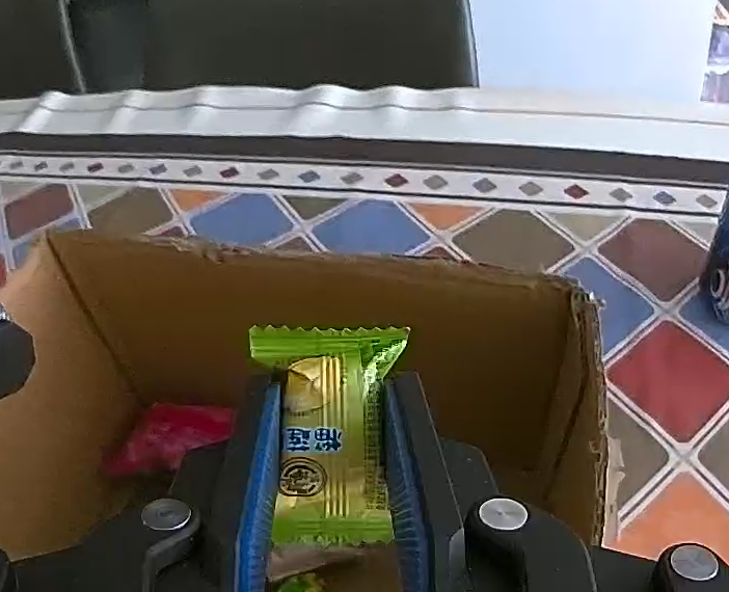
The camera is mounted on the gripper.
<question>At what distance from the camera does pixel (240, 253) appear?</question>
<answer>About 24.5 cm</answer>
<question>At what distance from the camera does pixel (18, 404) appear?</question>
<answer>About 25.1 cm</answer>
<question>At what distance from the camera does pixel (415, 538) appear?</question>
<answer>About 8.1 cm</answer>
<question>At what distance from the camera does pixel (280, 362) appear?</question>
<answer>About 12.2 cm</answer>
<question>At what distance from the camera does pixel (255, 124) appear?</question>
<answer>About 59.4 cm</answer>
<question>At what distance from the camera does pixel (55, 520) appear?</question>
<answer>About 28.0 cm</answer>
